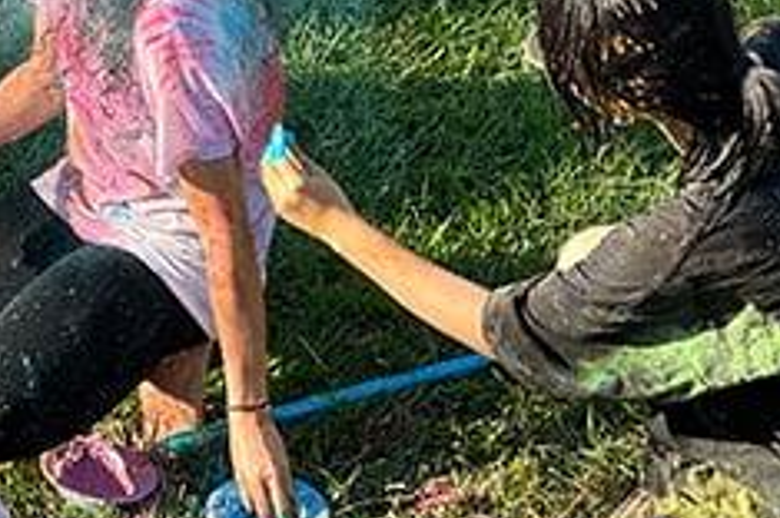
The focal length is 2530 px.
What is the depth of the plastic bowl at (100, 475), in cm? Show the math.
Opposite edges: (41, 470), (160, 470)
Actual span ~ 15.3 cm
Apparent span = 160 - 41 = 119 px
Depth = focal length * actual span / apparent span = 2530 * 15.3 / 119 = 325.3 cm
